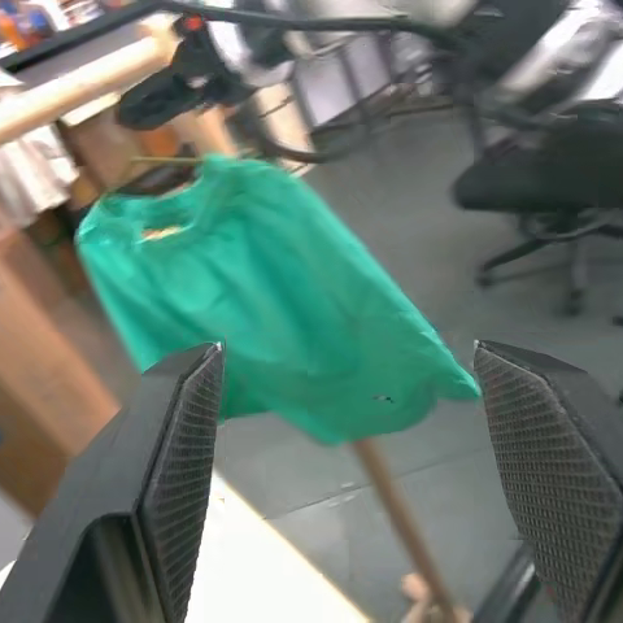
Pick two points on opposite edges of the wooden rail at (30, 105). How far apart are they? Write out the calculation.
True span ≈ 3.6 cm
Opposite edges: (23, 91), (40, 126)
Span in the image = sqrt((40 - 23)^2 + (126 - 91)^2) = 39 px
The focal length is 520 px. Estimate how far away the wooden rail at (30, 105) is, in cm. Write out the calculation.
Depth = focal length * true span / span in the image = 520 * 3.6 / 39 = 48.0 cm
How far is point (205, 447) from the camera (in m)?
0.087
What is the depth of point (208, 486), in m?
0.086
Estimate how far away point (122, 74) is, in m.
0.495
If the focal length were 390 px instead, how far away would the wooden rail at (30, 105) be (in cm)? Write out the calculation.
Depth = focal length * true span / span in the image = 390 * 3.6 / 39 = 36.0 cm
